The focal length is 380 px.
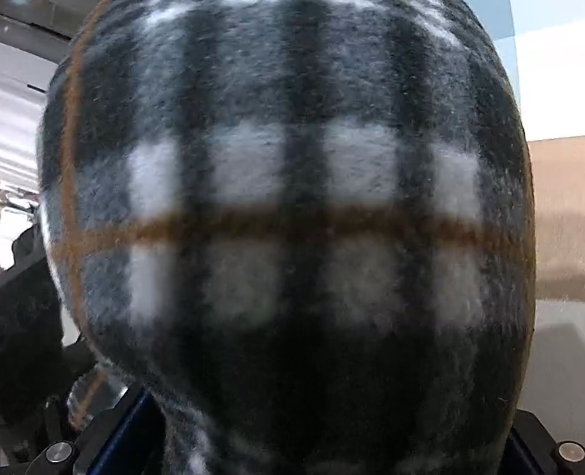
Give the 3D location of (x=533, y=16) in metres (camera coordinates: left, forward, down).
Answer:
(-0.112, 0.134, -0.109)

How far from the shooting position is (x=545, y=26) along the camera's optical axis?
0.128 metres

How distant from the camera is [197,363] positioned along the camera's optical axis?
4.8 cm

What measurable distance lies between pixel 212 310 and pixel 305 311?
0.038ft

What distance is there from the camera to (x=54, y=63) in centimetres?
211.2

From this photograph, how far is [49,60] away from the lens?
6.781 feet

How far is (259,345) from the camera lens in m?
0.047

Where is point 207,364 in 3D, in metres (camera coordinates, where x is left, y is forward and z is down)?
(0.011, 0.048, 0.017)

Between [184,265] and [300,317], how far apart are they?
16 mm

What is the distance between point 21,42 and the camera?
1.865 meters

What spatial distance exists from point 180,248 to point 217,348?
0.014m

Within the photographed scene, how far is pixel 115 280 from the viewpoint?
0.168 feet

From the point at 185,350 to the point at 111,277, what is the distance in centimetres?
1.6

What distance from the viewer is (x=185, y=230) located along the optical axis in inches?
1.86

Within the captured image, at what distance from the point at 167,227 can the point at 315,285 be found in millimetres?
20

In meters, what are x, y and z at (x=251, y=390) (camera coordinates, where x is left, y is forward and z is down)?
(0.006, 0.049, 0.021)

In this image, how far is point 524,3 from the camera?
13.8cm
